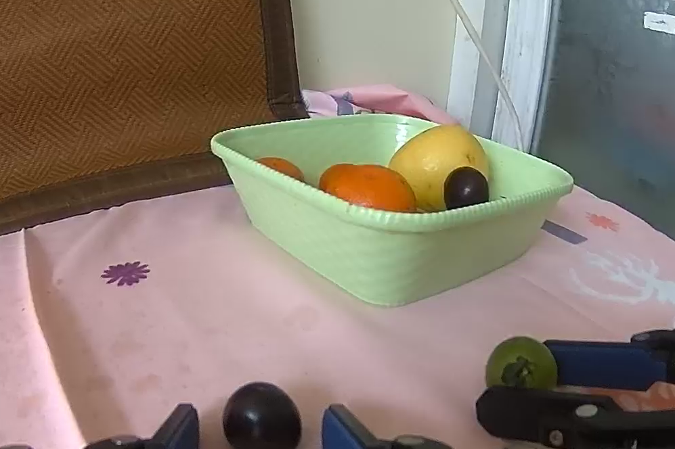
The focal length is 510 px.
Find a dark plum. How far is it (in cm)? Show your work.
Position in the image: (260, 420)
Edges: (222, 423), (301, 423)
Span in pixels = 301 - 222 = 79 px
Real span ≈ 2.4 cm
Depth = focal length * real span / span in pixels = 510 * 2.4 / 79 = 15.5 cm
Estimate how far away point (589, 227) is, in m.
0.319
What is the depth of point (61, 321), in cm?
21.8
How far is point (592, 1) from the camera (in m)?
0.378
